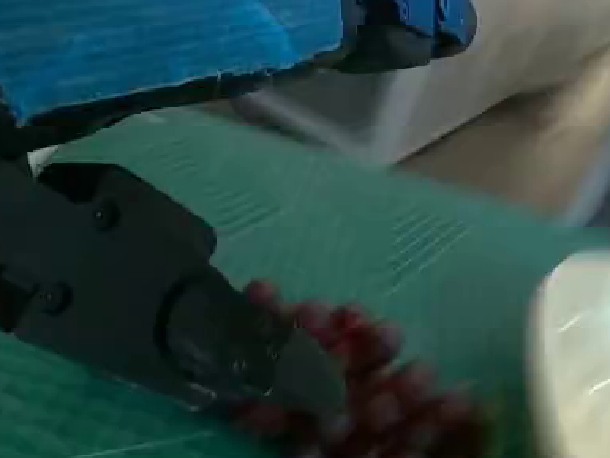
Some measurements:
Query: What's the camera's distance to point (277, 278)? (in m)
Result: approx. 0.356 metres
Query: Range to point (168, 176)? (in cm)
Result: approx. 40.9 centimetres
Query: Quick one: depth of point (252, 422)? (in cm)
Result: approx. 24.6 centimetres
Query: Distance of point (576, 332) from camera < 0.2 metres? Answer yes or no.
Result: no
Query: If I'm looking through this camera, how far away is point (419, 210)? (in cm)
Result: approx. 46.5 centimetres
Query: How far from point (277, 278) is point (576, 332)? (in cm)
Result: approx. 16.9 centimetres
